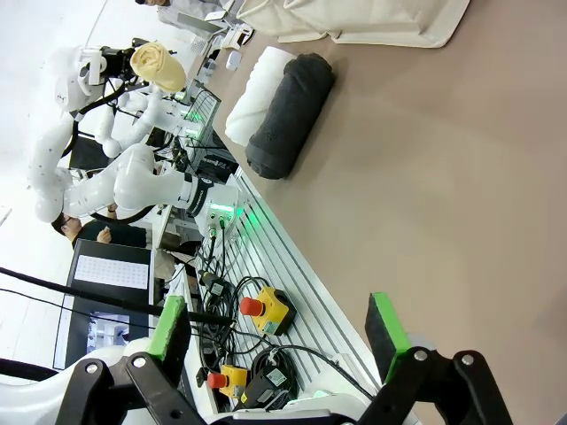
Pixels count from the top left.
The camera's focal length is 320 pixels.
Need the farther of the spot at (161, 117) and the spot at (521, 345) from the camera.
a) the spot at (161, 117)
b) the spot at (521, 345)

a

So how far is the spot at (161, 117) from the spot at (388, 175)?
a) 105.8cm
b) 208.0cm
c) 408.7cm
d) 803.2cm

b

Okay, the spot at (247, 363) versus the spot at (388, 175): which one's closer to the camera?
a) the spot at (247, 363)
b) the spot at (388, 175)

b

what depth is the spot at (307, 204) at
a) 45.8cm
b) 76.7cm

a

depth of the spot at (474, 92)
a) 98.7cm
b) 50.9cm
c) 13.5cm
d) 26.2cm

d

